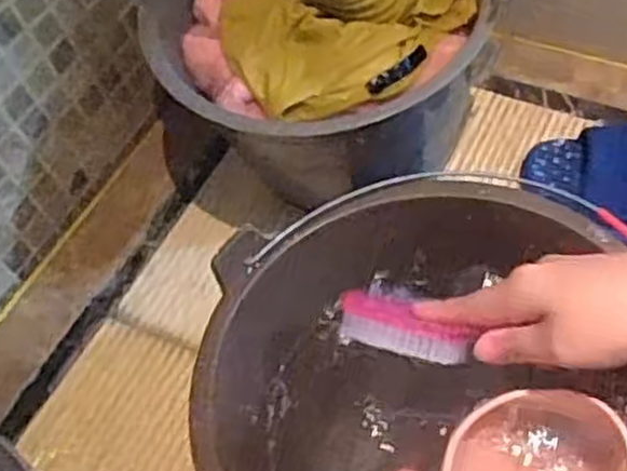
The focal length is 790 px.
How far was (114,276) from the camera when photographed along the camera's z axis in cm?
76.3

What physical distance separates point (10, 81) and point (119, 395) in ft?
0.86

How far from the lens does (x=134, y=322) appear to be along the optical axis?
71.1 centimetres

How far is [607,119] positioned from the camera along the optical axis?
0.76 metres

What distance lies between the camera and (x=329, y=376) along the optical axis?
538mm

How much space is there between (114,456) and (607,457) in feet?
1.24

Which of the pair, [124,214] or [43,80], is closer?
[43,80]

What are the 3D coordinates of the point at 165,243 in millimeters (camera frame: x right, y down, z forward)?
(-128, 7, 753)

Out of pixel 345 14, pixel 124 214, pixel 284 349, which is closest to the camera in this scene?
pixel 284 349

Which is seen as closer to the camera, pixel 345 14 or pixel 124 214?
pixel 345 14

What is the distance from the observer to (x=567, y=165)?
2.306ft

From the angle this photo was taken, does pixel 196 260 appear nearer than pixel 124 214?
Yes

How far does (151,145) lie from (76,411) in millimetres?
282

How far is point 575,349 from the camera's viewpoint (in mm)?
372

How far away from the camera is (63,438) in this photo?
2.148 ft

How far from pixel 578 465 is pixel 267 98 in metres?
0.35

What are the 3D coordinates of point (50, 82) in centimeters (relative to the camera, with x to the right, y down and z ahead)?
(-21.5, -12.9, 72.1)

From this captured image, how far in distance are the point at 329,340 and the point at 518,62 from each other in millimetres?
443

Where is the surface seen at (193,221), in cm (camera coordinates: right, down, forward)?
(-10.4, -1.3, 76.0)

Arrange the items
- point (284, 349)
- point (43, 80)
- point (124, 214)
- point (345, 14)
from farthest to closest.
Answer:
point (124, 214) → point (43, 80) → point (345, 14) → point (284, 349)

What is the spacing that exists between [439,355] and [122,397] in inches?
12.53

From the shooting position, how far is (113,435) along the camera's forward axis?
65.8 centimetres

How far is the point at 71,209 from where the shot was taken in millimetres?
799
